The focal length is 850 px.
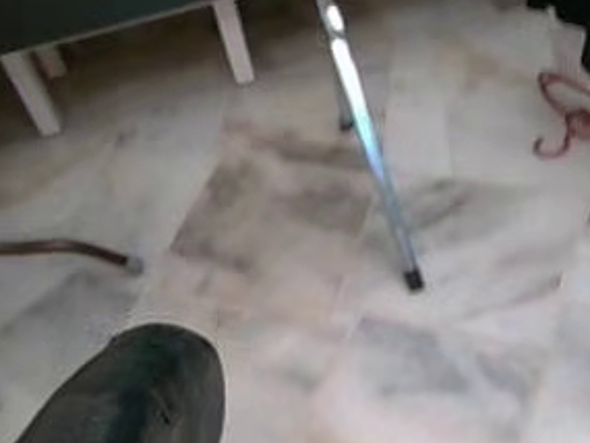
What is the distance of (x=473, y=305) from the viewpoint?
108.6cm

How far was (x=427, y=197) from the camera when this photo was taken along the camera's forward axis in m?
1.278

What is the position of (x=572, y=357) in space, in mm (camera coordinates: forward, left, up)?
(981, -338, -164)

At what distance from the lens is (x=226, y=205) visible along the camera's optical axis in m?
1.378

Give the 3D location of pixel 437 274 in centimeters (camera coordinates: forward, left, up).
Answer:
(114.5, -19.9, -7.3)

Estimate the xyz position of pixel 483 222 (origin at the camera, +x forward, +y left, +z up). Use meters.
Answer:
(1.206, -0.276, -0.001)

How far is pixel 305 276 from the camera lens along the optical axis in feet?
3.951

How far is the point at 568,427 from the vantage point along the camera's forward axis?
90.9cm

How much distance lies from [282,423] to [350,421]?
8.5 cm

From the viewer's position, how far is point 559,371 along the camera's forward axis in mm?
969

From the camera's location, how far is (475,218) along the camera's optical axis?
1219 mm

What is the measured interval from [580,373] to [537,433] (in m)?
0.101

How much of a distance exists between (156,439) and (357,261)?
1.132 metres

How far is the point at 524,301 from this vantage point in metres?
1.070

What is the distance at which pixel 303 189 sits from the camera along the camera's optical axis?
4.485 feet

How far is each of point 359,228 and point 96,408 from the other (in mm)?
1188
